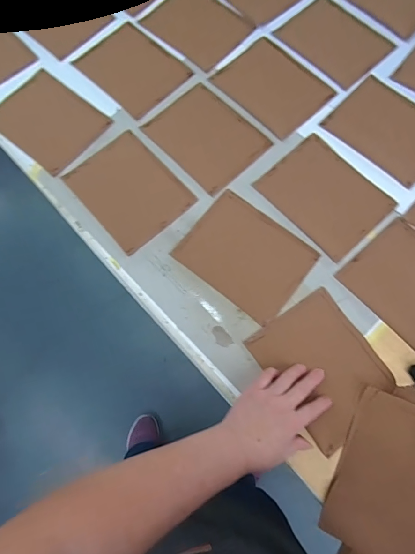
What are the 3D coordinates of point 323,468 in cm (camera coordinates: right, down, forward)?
(15.3, 25.1, 46.9)

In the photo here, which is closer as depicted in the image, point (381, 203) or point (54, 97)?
point (381, 203)

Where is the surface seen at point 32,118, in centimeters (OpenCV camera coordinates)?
(-32.4, -29.3, 66.2)

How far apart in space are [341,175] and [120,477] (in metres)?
0.515

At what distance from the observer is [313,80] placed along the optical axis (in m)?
0.633

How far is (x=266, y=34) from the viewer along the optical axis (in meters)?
0.660

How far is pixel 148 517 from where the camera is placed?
0.947 feet

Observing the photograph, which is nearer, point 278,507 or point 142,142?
point 142,142

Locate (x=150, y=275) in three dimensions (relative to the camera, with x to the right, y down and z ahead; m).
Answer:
(-0.086, -0.002, 0.538)

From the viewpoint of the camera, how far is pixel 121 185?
565 mm

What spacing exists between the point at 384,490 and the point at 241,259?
0.354 meters

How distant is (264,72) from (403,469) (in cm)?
66.2

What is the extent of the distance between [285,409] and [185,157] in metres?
0.411

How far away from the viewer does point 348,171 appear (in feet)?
1.877

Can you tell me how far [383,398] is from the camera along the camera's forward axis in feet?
1.539

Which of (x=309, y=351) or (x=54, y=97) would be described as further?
(x=54, y=97)

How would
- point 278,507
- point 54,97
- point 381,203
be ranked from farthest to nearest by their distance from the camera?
point 278,507
point 54,97
point 381,203

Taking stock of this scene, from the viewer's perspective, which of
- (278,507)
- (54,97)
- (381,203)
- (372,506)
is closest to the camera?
(372,506)

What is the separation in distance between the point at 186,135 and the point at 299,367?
1.342 feet

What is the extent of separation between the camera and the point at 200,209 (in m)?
0.568

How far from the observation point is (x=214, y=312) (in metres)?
0.521

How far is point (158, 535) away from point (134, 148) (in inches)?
20.66

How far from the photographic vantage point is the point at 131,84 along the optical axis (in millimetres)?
634
